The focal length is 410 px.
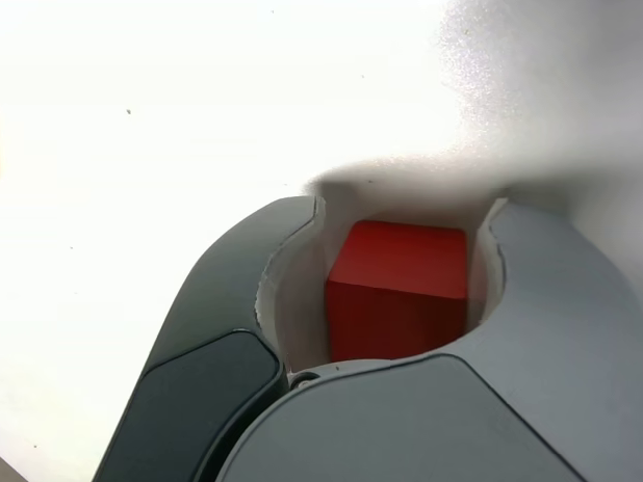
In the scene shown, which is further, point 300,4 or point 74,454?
point 74,454

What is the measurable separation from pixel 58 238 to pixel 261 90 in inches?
5.76

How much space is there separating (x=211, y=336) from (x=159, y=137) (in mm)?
113

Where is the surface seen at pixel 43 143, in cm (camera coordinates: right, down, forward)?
(-12.5, -4.4, 18.0)

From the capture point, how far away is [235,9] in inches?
5.00

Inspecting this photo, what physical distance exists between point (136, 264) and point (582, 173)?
0.192 metres

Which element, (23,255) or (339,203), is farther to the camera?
(23,255)

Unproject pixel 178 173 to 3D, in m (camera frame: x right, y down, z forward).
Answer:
(-0.059, -0.028, 0.166)

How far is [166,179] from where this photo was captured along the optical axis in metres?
0.169

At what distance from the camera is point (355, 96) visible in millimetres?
130

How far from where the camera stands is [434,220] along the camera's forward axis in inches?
5.65

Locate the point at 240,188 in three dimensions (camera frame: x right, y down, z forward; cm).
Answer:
(-3.2, -2.1, 16.1)

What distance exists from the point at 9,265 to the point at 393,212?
22.9 cm

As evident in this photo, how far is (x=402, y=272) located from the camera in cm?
11.9

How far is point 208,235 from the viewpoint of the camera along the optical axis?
178mm

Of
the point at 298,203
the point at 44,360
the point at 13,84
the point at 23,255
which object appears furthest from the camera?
the point at 44,360

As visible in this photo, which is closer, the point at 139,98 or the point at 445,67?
the point at 445,67

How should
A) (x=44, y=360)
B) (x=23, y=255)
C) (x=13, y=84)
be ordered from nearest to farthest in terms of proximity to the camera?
(x=13, y=84), (x=23, y=255), (x=44, y=360)

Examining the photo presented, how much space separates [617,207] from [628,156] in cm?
1.6

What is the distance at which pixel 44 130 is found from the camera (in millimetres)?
176

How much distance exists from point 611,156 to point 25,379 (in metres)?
0.387

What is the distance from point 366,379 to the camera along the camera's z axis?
0.060m

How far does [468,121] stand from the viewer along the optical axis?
124 mm
